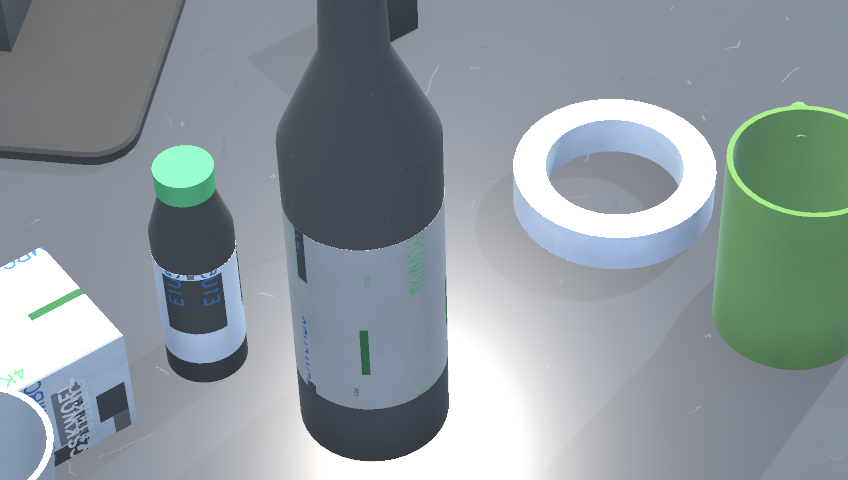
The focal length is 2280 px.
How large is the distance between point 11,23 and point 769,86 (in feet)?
1.468

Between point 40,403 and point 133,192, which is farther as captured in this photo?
point 133,192

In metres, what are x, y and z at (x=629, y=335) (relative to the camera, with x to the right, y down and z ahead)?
(0.108, 0.050, 1.197)

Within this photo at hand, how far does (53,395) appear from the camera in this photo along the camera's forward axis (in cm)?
111.0

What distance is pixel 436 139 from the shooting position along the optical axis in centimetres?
102.6

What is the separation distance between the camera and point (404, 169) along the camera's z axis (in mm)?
1011

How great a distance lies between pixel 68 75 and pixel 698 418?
43.5 cm

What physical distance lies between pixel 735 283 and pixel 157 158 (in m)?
0.298

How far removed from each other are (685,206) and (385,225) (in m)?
0.258

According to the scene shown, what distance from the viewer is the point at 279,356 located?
1.192 m

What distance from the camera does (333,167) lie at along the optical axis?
3.300 ft

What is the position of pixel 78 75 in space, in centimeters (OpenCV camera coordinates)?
(-20.2, -9.6, 133.8)

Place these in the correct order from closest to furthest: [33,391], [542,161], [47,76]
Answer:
[33,391] → [542,161] → [47,76]

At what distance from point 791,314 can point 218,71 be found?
1.291ft

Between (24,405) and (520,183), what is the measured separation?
12.81 inches

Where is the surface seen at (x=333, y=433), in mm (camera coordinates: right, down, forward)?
(-45, 96, 1133)

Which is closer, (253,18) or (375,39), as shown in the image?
(375,39)

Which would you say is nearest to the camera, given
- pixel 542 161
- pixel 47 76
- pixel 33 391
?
pixel 33 391

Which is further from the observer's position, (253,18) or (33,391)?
(253,18)

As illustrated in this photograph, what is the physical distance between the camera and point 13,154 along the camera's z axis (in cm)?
129.8

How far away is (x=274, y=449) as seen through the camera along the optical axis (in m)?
1.147

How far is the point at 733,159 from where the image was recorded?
1.144 metres

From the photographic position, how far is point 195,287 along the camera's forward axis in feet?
3.707
